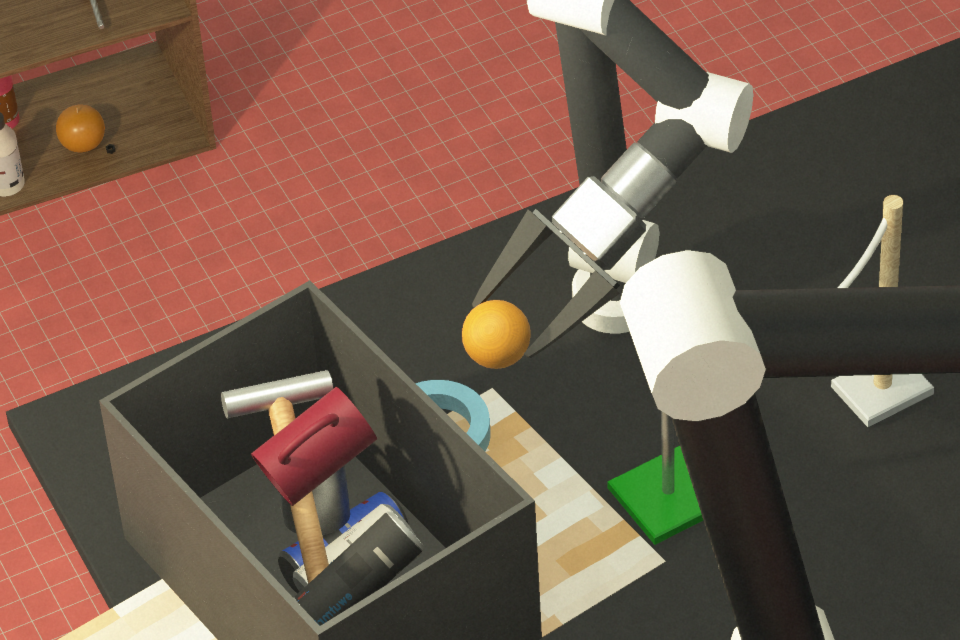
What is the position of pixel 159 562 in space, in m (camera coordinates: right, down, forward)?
(-0.331, 0.250, 3.738)

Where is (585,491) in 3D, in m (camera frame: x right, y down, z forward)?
(0.111, 0.181, 3.813)

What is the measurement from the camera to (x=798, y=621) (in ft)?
10.824

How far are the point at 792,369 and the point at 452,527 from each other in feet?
2.541

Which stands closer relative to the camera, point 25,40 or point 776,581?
point 776,581

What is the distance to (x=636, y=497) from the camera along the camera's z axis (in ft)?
12.424

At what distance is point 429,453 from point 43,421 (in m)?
0.485

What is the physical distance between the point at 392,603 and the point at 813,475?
0.564 meters

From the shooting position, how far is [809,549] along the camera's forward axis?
374.9cm

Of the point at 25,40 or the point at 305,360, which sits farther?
the point at 25,40

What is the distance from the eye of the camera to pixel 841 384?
388.0 cm

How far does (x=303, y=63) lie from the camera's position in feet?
17.598

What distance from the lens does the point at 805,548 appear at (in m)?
3.750

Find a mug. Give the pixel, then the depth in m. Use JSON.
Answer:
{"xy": [314, 446], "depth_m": 3.595}

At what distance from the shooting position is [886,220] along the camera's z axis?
3.684 m

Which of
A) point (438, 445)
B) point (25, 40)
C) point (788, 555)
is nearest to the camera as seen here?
point (788, 555)

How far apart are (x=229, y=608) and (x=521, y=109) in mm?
1793

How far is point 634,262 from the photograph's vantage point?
152.77 inches
